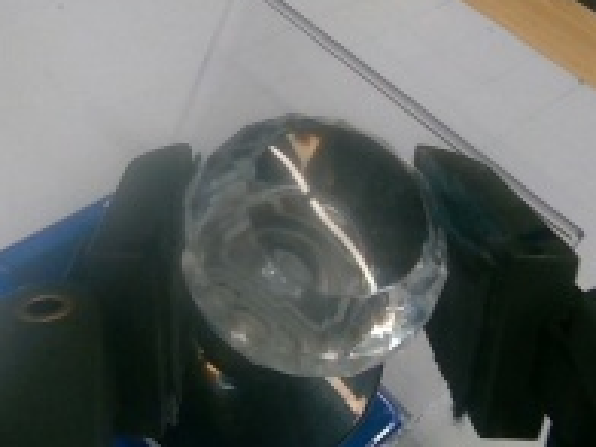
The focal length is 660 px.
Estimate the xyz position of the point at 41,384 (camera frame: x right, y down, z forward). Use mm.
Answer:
(-24, 15, 60)

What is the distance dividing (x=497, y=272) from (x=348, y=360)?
2.1 cm

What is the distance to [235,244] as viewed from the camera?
0.086m

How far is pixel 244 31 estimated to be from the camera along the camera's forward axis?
22.9 centimetres

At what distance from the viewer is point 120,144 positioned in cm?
29.0

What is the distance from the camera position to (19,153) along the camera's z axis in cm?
27.8

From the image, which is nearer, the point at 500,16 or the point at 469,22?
the point at 469,22

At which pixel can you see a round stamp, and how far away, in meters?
(311,241), 0.086 meters

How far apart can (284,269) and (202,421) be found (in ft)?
0.105

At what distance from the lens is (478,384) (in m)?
0.085

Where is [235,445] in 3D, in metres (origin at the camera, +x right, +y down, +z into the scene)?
(-0.010, 0.034, 0.103)

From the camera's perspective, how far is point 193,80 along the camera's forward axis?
32.0cm

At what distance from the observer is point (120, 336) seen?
7.7 cm

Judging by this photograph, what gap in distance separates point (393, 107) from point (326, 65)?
1.05 inches

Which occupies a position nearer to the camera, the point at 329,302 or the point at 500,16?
the point at 329,302

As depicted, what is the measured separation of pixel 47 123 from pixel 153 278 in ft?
0.791

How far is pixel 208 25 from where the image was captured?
0.348 meters
